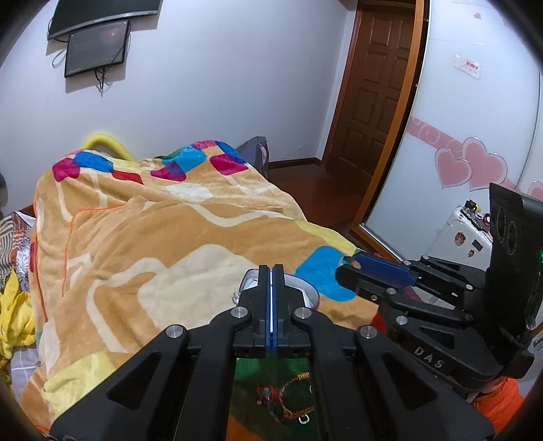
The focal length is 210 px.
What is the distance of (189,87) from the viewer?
43.00 inches

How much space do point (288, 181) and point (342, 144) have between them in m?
0.709

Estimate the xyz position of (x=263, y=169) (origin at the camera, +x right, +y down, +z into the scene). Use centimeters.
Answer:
(-6.0, -36.0, 150.3)

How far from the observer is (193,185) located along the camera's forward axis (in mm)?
620

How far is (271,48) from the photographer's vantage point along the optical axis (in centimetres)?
119.4

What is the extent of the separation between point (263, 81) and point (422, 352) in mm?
1721

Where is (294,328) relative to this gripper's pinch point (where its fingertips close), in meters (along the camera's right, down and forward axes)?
(0.009, 0.009, -0.055)

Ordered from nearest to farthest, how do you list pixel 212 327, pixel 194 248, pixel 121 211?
1. pixel 212 327
2. pixel 194 248
3. pixel 121 211

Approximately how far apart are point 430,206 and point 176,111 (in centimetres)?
163.5

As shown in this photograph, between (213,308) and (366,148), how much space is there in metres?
1.917

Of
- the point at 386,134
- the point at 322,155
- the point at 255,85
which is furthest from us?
the point at 322,155

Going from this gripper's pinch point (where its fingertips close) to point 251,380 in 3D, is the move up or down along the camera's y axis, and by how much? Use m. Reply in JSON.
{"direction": "down", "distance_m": 0.135}

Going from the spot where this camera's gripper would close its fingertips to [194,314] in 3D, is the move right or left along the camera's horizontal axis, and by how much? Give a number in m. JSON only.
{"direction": "left", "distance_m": 0.096}

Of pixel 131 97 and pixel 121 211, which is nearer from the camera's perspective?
pixel 121 211

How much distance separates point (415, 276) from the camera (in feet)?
0.427

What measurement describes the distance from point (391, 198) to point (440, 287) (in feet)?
3.733

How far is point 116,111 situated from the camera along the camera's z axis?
0.882 meters

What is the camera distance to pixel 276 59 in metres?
1.281

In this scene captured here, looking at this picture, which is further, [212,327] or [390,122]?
[390,122]

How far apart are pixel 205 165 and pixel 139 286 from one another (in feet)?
1.715

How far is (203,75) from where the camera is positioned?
1087mm

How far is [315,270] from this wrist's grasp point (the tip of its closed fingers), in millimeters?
196

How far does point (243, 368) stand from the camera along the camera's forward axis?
181mm

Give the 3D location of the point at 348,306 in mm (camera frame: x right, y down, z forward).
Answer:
(104, 119, 254)

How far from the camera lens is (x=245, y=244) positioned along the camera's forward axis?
1.104ft

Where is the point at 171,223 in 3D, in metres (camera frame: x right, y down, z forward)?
(-0.165, 0.007, 0.317)

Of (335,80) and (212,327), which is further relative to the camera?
(335,80)
